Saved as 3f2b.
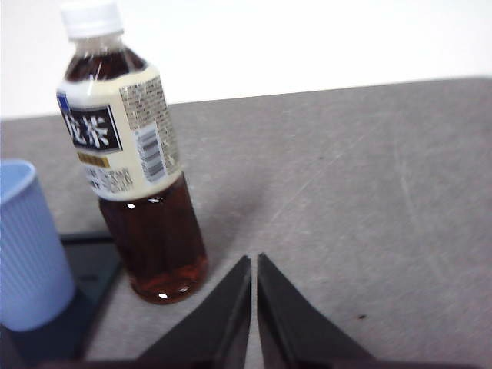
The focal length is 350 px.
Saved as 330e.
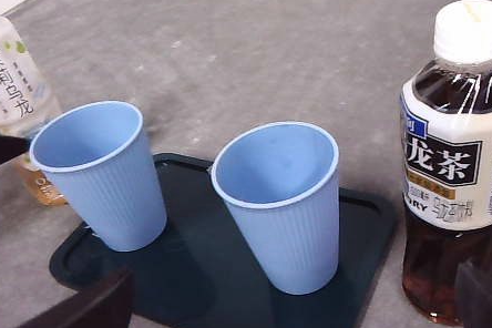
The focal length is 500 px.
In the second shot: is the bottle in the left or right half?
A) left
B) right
B) right
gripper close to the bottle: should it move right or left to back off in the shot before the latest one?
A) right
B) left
A) right
